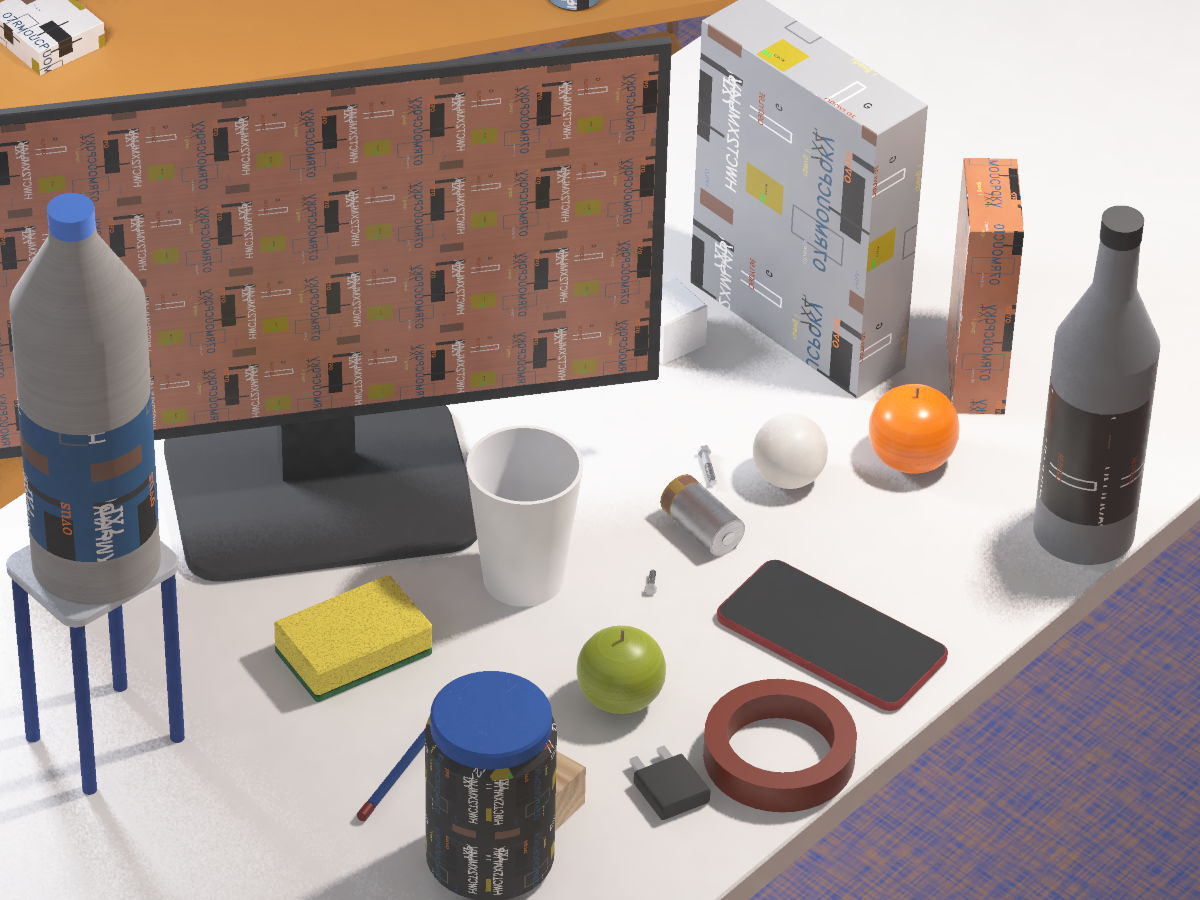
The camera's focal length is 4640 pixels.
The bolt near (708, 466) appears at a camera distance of 3.50 metres.
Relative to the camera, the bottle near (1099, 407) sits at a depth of 3.33 metres.
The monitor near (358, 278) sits 3.34 metres from the camera.
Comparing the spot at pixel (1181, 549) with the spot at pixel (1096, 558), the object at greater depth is the spot at pixel (1181, 549).
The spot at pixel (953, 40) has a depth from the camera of 3.90 metres.
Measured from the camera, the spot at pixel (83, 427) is 3.03 metres away.
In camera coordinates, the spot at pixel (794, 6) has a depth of 3.93 metres.
